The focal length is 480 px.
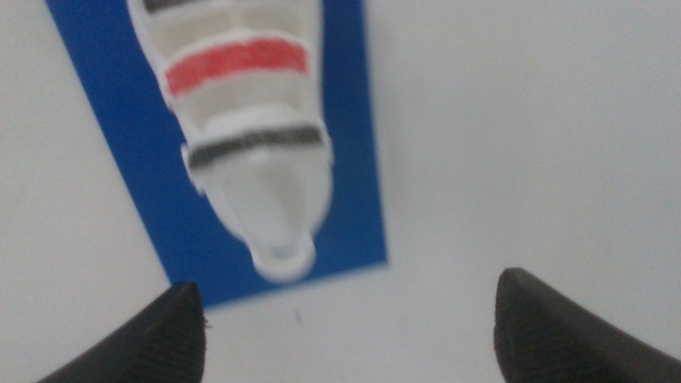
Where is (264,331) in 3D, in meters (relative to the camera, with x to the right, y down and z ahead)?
(-0.041, 0.077, 0.264)

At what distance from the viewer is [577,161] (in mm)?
265

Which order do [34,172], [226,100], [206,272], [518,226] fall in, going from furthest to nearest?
[518,226] > [206,272] > [34,172] > [226,100]

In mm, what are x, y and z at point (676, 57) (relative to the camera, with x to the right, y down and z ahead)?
(175, -70, 250)

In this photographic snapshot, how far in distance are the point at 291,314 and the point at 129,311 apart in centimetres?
8.1

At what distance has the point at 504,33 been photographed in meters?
0.220

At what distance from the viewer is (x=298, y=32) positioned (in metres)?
0.185

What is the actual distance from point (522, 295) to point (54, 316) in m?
0.219

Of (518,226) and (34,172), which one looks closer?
(34,172)

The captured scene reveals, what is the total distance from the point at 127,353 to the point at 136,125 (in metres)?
0.137

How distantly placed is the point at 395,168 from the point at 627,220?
16.2 cm

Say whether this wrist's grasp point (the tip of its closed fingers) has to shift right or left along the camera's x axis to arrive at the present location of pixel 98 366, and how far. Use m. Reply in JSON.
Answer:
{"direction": "left", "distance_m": 0.045}

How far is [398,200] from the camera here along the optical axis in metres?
0.247

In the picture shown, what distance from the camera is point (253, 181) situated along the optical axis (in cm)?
17.7

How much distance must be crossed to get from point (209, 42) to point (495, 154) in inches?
6.05

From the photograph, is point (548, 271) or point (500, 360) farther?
point (548, 271)

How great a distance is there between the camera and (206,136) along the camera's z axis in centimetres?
17.0

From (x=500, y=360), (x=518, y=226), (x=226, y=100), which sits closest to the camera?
(x=500, y=360)

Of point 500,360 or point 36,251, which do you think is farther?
point 36,251

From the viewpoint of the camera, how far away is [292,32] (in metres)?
0.182

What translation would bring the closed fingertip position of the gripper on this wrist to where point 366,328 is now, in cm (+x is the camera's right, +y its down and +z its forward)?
(1.1, 4.9, 16.2)

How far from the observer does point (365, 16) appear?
20.1 cm

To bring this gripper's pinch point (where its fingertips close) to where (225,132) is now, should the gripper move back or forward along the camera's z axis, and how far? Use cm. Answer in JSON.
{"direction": "forward", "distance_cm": 5.0}

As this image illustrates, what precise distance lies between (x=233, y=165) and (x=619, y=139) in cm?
21.4

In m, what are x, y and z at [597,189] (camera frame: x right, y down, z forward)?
(0.148, -0.001, 0.278)

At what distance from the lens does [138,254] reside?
22.5 centimetres

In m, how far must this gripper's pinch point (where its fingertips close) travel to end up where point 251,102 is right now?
0.089
